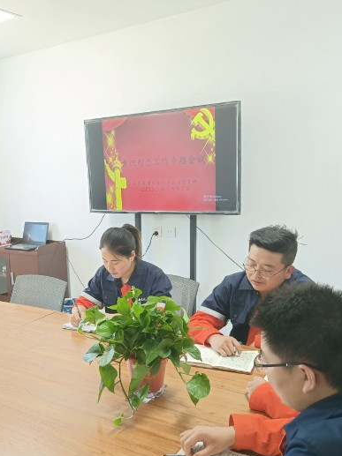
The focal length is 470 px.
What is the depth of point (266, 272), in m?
1.867
